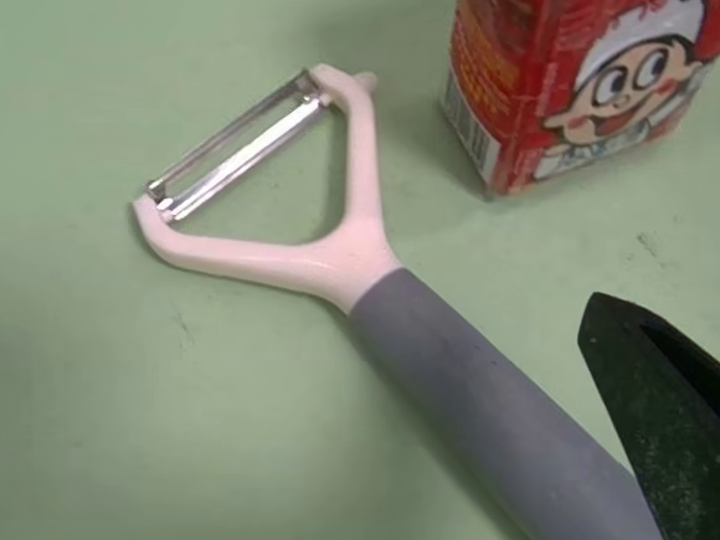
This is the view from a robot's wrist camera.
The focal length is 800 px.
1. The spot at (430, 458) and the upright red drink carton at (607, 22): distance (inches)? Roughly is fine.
4 inches
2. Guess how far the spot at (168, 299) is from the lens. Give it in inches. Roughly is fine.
8 inches
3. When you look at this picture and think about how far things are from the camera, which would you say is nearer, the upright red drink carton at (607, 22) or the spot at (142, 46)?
the upright red drink carton at (607, 22)
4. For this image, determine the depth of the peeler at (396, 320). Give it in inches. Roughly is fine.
7 inches
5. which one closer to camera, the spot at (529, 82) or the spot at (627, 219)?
the spot at (529, 82)
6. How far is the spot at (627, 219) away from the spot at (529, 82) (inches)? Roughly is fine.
2 inches
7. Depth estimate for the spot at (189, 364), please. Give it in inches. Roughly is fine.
7 inches
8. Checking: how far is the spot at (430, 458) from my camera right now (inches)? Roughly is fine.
7 inches
